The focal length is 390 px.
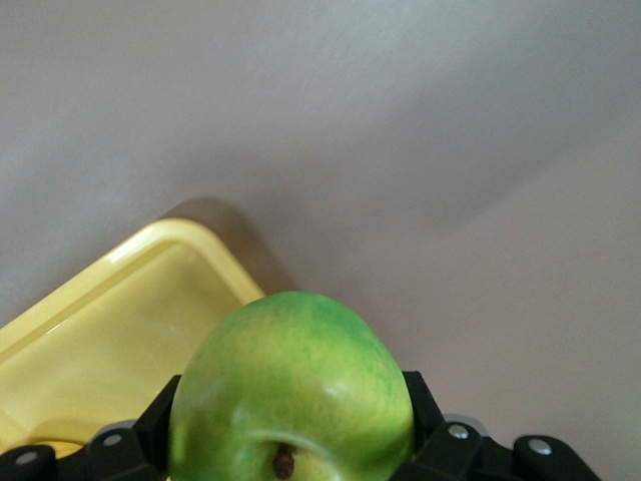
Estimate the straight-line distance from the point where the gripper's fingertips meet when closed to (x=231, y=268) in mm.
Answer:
123

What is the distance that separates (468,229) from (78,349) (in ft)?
1.092

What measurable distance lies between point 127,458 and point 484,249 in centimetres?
27.9

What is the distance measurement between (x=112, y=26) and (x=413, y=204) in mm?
234

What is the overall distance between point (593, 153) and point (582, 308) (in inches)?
5.24

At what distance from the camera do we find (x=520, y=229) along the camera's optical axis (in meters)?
0.302

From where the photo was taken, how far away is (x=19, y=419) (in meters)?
0.338

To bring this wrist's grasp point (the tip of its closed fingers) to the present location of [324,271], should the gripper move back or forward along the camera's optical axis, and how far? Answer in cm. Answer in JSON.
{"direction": "forward", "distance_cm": 14.5}

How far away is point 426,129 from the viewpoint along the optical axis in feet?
0.895

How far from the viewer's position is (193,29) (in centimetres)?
24.5

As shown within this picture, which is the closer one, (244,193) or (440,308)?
(244,193)

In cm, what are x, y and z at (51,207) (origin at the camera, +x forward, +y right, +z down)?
(28.3, -20.0, -2.5)

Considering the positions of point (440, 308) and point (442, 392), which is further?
point (442, 392)

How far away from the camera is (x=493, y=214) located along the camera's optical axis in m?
0.297

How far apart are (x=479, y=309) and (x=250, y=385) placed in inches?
10.51

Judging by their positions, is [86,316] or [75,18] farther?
[86,316]

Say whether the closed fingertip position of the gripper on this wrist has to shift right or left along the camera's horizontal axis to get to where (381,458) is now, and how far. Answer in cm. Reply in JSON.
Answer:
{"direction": "right", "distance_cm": 2.8}

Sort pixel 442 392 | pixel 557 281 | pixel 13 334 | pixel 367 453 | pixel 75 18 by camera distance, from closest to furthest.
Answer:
pixel 367 453, pixel 75 18, pixel 13 334, pixel 557 281, pixel 442 392

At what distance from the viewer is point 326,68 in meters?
0.256

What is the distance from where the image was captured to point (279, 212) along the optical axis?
0.291 m

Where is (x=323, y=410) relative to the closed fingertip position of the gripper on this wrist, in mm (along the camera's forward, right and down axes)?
(-58, 11, -14)

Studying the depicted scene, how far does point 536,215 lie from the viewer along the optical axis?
0.980ft

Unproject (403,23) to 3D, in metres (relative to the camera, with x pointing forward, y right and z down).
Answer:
(0.248, 0.052, -0.141)

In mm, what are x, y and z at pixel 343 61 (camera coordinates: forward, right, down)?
(255, 13, -119)

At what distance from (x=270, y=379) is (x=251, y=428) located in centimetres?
1.4

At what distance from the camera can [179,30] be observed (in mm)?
245

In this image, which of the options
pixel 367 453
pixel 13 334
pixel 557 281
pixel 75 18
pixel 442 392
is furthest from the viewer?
pixel 442 392
